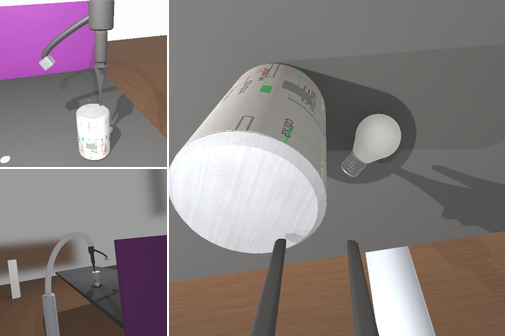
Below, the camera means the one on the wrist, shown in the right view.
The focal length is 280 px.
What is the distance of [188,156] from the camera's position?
0.11 metres

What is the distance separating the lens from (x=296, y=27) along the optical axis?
182 millimetres

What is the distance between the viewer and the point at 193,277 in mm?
334

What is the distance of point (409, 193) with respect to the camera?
269 mm

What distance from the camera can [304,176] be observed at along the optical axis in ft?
0.38

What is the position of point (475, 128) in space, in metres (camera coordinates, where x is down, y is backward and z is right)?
(-0.032, -0.232, 0.110)

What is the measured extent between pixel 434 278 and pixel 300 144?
1.50 m

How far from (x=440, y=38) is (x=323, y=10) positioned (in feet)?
0.26

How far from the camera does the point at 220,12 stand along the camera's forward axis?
0.17 m

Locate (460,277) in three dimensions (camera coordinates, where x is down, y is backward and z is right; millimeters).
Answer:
(539, -1413, 601)

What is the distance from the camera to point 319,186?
0.12 meters

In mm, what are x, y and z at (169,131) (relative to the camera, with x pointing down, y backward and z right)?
(-31, -220, -140)

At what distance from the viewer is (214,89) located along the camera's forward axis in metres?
0.20

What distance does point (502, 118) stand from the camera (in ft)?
0.75
